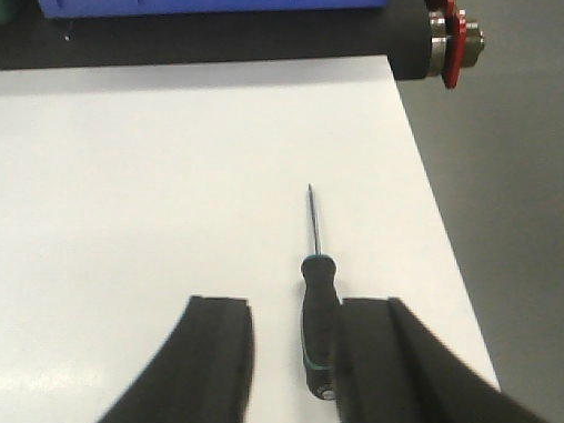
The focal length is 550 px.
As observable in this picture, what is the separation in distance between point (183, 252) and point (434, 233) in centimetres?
20.3

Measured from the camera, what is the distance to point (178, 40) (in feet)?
2.282

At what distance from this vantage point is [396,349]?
9.5 centimetres

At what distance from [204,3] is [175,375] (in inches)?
26.63

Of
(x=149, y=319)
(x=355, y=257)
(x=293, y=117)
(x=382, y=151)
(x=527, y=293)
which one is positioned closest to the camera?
(x=149, y=319)

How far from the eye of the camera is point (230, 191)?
501 mm

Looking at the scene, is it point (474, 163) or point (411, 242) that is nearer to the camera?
point (411, 242)

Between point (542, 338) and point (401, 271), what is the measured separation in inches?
39.42

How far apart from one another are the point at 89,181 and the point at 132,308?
0.169m

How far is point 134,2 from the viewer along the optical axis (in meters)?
0.693

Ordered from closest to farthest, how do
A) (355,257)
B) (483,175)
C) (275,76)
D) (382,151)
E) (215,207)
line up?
(355,257) → (215,207) → (382,151) → (275,76) → (483,175)

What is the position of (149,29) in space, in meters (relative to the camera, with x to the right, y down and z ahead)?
(-0.169, -0.233, 0.702)

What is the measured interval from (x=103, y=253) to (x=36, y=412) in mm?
134

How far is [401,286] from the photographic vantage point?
40.6 cm

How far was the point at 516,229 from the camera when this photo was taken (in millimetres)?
1511

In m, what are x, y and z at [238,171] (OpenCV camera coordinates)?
(-0.041, -0.038, 0.521)

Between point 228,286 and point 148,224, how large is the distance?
103mm

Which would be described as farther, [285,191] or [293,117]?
[293,117]

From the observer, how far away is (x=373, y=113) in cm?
58.1

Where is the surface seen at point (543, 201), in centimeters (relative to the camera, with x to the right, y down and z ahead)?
(75.9, -2.9, 158.7)

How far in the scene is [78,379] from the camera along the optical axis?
366 millimetres

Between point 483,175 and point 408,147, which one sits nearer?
point 408,147

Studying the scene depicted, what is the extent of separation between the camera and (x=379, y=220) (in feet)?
1.508
